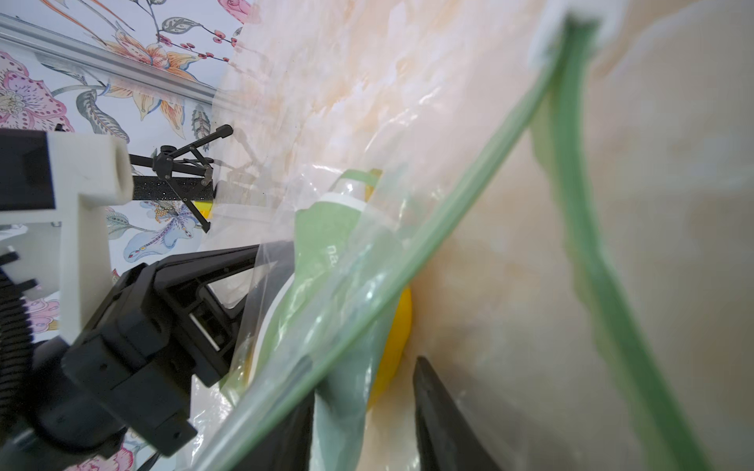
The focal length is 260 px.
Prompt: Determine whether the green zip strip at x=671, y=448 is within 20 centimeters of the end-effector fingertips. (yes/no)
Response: yes

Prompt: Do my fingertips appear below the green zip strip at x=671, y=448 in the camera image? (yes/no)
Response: no

